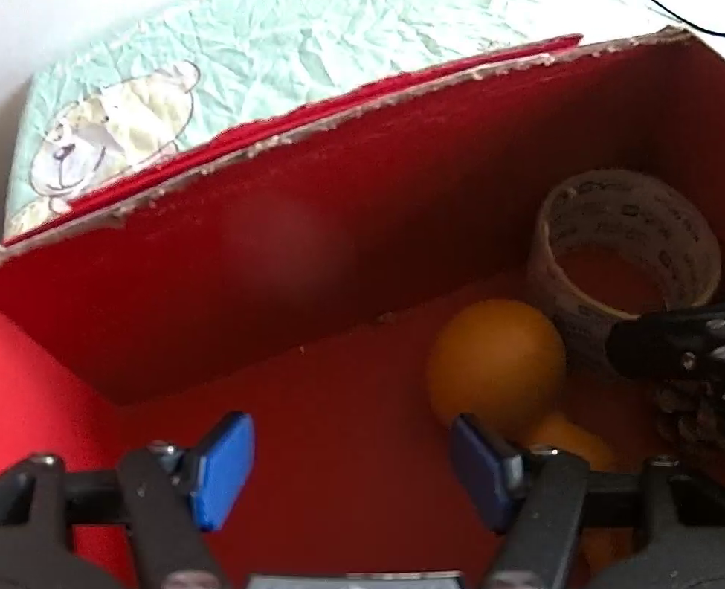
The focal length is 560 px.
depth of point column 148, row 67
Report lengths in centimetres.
42.7 cm
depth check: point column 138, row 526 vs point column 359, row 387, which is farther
point column 359, row 387
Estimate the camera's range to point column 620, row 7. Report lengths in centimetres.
40.1 cm
